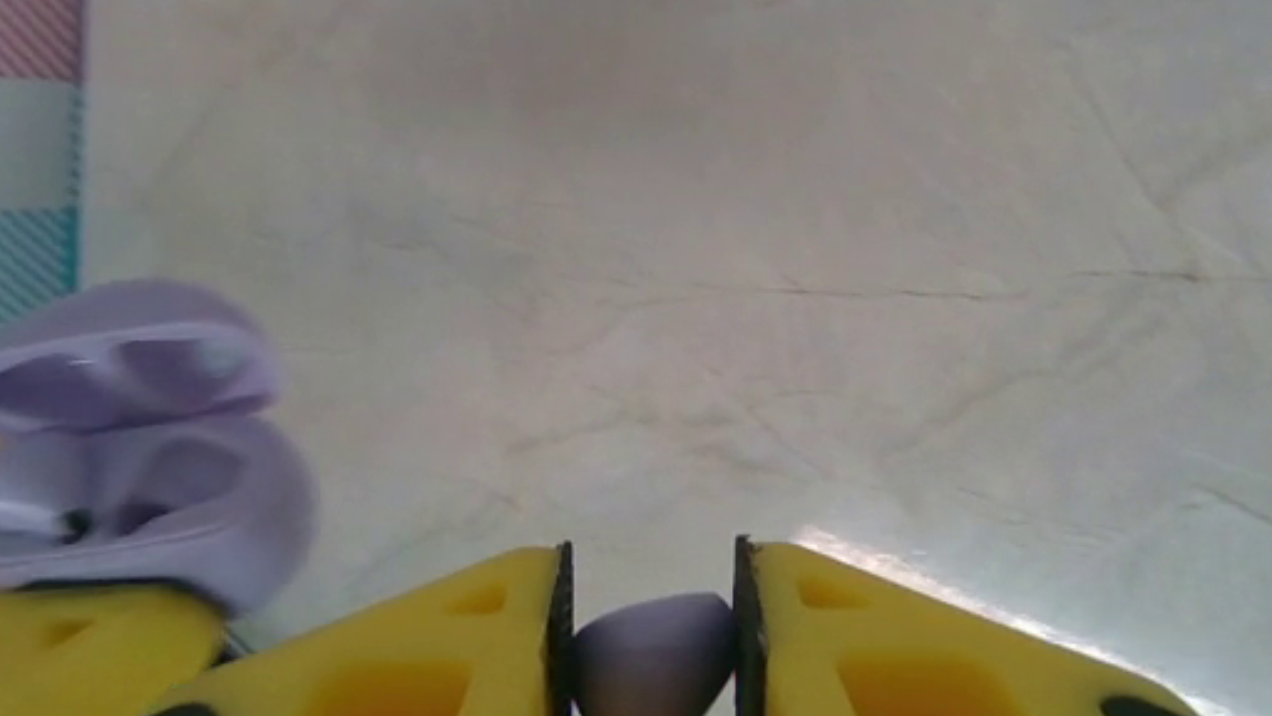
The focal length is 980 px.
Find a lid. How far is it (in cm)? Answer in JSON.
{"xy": [132, 351], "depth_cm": 13.8}
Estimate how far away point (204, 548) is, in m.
0.131
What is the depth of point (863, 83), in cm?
25.4
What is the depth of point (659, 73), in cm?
30.0
